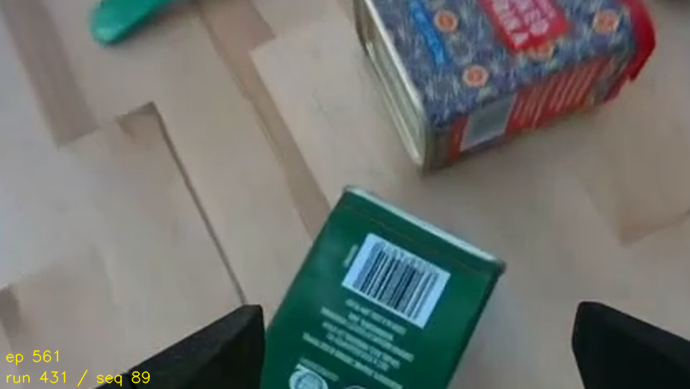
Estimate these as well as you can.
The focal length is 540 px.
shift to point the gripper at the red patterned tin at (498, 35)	Right 3.2 cm, up 5.6 cm.
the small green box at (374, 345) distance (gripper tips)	6.2 cm.
